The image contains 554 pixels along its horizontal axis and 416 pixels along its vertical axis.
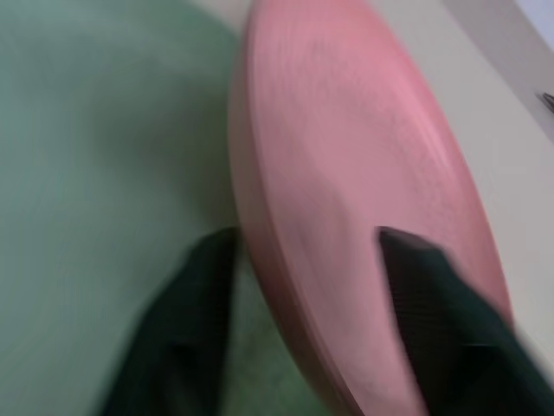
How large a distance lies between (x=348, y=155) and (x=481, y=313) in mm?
111

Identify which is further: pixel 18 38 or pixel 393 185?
pixel 393 185

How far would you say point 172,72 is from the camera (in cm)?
13.9

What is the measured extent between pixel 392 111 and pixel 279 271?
0.545ft

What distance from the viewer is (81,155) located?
11.0cm

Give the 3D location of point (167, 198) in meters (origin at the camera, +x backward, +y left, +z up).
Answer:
(-0.119, 0.038, 0.004)

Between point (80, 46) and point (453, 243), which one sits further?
point (453, 243)

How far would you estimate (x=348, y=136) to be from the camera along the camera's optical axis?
0.172 metres

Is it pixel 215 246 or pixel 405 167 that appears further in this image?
pixel 405 167

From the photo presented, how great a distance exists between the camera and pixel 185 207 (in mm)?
121

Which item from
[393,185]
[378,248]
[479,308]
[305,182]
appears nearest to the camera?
[479,308]

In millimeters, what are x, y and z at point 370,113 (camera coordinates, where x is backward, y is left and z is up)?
(-191, -52, 54)

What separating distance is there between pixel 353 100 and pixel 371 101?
0.057 ft

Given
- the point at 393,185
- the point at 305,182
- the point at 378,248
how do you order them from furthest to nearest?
the point at 393,185, the point at 305,182, the point at 378,248

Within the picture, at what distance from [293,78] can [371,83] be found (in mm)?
70

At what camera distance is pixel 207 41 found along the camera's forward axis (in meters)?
0.153

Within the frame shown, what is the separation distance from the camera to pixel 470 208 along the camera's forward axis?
21.8 centimetres

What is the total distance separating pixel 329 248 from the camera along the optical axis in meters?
0.132

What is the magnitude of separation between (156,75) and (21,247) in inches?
3.12

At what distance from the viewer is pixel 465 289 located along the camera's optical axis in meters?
0.071

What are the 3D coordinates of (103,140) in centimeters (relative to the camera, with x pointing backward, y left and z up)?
(-11.5, 5.9, 2.3)

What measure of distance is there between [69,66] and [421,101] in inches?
7.76

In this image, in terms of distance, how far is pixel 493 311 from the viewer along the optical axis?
68 millimetres
